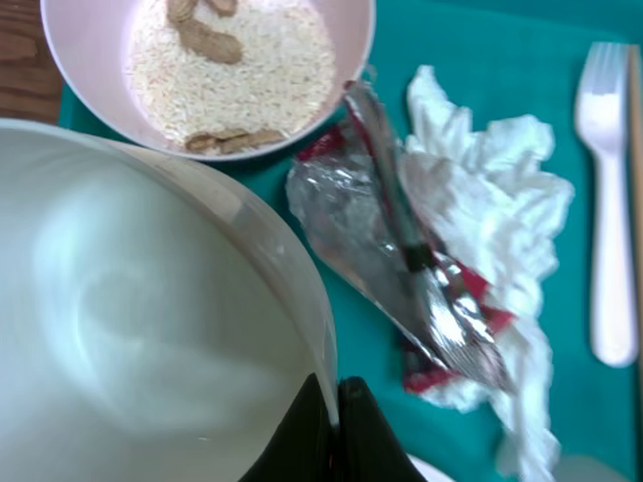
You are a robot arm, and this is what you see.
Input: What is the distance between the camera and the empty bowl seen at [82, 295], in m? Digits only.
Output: 0.127
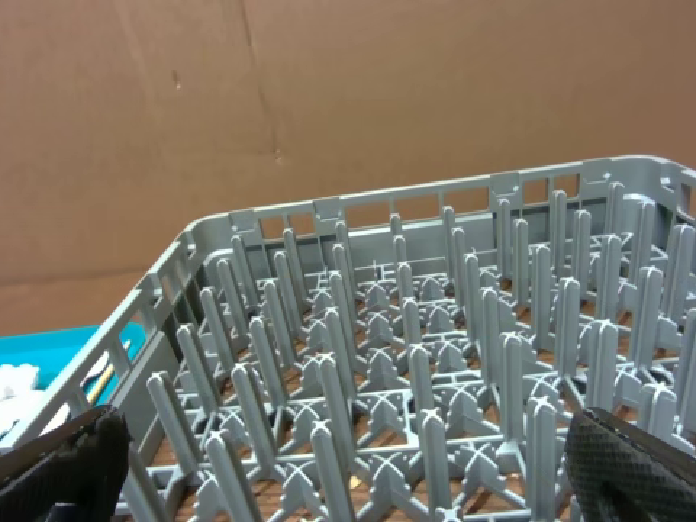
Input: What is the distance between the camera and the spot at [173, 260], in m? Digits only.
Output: 0.432
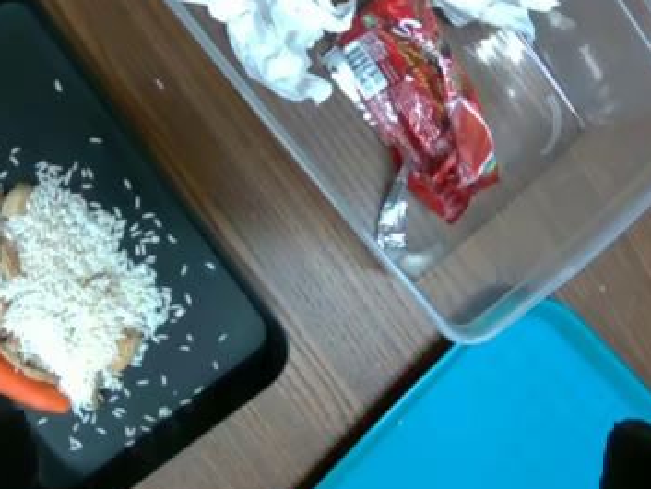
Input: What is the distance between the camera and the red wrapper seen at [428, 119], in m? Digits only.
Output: 0.347
